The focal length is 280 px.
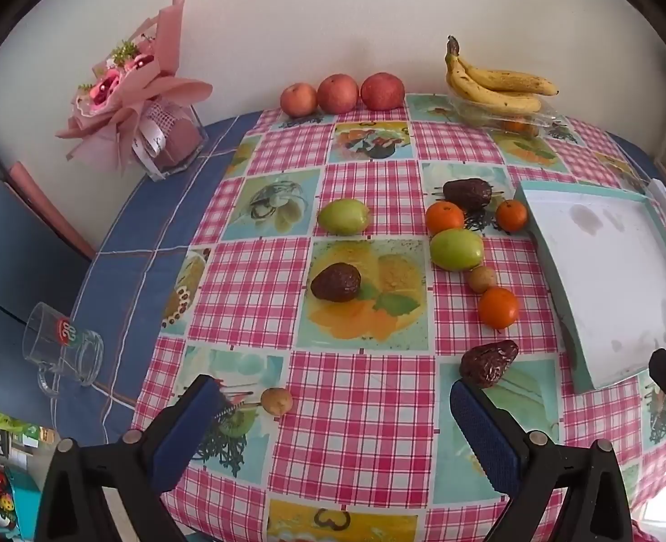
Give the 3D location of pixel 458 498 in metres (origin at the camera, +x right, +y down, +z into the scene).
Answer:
(0.093, 0.162, 0.135)

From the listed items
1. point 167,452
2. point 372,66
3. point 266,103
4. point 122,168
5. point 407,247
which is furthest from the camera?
point 266,103

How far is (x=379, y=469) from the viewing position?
162 mm

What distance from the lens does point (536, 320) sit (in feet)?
0.657

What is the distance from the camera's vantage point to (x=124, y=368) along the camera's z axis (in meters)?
0.251

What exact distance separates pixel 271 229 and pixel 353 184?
11.1cm

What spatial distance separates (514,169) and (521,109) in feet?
0.390

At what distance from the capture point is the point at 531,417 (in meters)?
0.157

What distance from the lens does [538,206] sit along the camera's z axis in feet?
0.852

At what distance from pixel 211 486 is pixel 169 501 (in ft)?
0.195

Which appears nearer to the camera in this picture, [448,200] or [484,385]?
[484,385]

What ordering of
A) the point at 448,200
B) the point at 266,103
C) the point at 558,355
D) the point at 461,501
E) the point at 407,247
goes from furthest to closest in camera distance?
the point at 266,103, the point at 448,200, the point at 407,247, the point at 558,355, the point at 461,501

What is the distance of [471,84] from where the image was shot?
0.304 meters

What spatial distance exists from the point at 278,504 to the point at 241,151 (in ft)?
1.589

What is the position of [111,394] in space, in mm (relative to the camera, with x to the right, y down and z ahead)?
(-273, 143, 235)

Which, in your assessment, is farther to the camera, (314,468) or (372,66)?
(372,66)

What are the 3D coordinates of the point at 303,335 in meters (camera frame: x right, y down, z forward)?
(-0.026, 0.056, 0.237)

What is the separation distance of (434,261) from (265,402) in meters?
0.186

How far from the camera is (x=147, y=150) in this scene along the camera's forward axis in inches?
13.99

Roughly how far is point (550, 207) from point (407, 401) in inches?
11.12

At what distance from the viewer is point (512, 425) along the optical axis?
60 millimetres

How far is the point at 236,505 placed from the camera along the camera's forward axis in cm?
15.5

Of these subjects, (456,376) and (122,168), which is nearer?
(456,376)
